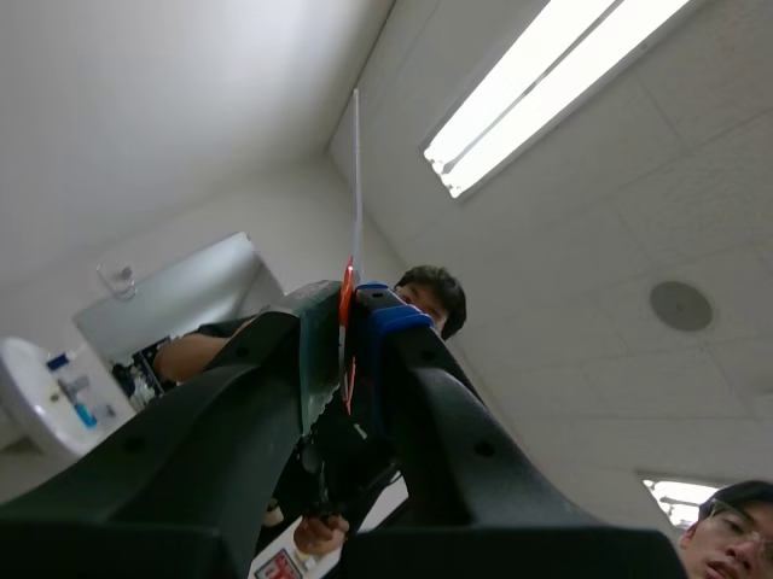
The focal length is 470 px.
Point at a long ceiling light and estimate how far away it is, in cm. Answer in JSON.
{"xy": [540, 77], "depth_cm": 143.8}
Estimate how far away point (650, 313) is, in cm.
163.5
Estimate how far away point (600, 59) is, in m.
1.273
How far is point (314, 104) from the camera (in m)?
2.096
